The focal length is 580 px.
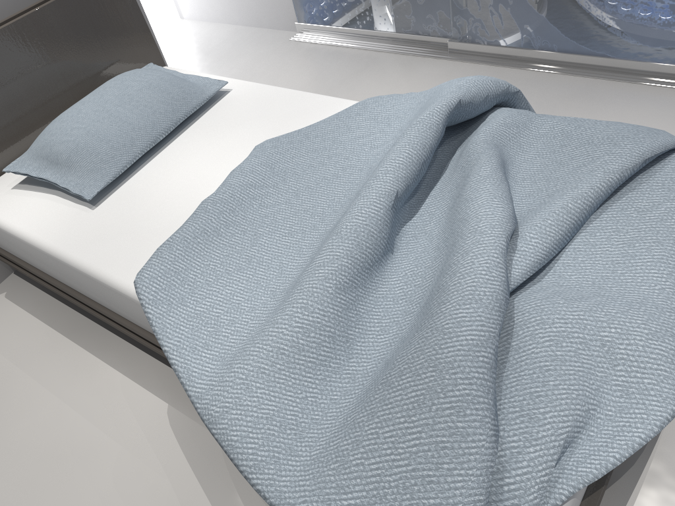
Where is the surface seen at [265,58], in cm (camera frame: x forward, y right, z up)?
(337, -42, 112)

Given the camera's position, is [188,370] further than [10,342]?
No

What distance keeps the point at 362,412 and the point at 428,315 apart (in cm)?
22

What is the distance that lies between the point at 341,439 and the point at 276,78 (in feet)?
8.22

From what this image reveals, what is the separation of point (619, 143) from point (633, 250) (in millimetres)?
310

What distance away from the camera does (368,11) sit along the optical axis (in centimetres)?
311

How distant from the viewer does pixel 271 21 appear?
11.8ft

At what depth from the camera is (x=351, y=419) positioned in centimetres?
105

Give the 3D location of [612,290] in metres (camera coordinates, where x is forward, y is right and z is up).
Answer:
(1.16, 0.54, -0.08)

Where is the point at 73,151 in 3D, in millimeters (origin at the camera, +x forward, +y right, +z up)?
(1870, -845, 326)

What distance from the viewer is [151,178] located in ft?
6.17

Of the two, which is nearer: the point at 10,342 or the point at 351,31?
the point at 10,342

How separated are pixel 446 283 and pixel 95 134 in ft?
4.36

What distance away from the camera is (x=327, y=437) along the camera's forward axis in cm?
106

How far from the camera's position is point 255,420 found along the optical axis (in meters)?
1.10

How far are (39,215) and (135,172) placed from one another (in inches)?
12.7

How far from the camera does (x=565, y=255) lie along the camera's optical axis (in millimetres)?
1267

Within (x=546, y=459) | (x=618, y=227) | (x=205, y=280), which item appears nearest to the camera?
(x=546, y=459)

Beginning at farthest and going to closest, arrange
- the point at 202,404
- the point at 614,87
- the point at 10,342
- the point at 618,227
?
1. the point at 614,87
2. the point at 10,342
3. the point at 618,227
4. the point at 202,404

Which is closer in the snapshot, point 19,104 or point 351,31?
point 19,104

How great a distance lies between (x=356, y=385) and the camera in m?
1.13

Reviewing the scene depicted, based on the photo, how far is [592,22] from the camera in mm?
2455

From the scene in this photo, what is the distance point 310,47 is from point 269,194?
2002mm
